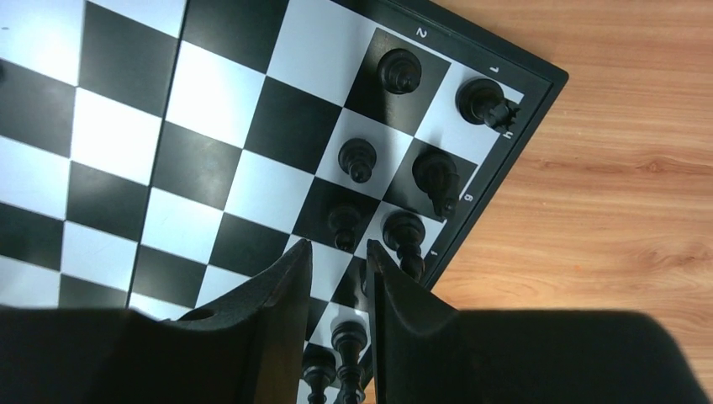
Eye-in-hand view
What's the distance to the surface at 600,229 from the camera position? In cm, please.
Approximately 19.3 cm.
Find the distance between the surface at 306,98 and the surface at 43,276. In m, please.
Roughly 0.157 m.
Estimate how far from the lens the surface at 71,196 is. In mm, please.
The depth is 156 mm.
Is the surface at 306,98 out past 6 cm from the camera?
yes
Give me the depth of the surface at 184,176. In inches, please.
The camera is 6.0 in from the surface at 184,176.
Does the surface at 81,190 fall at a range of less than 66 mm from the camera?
no
